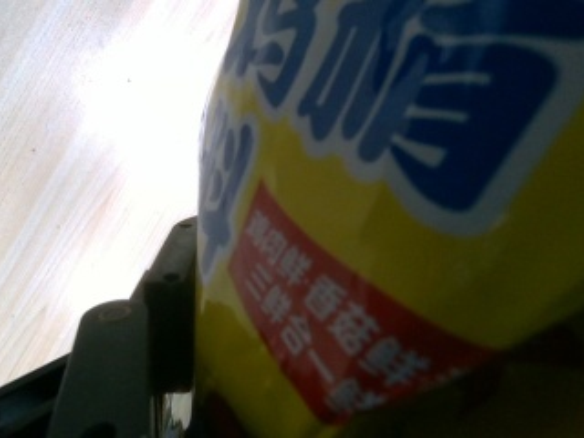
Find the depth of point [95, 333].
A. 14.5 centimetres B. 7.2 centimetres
B
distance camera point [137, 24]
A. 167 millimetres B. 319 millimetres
A
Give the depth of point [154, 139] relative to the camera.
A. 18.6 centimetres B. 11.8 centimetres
A
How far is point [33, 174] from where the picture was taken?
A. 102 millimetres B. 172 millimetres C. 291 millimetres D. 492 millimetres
B
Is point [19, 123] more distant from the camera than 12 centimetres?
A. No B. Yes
B
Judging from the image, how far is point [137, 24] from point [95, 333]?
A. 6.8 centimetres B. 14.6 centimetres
B
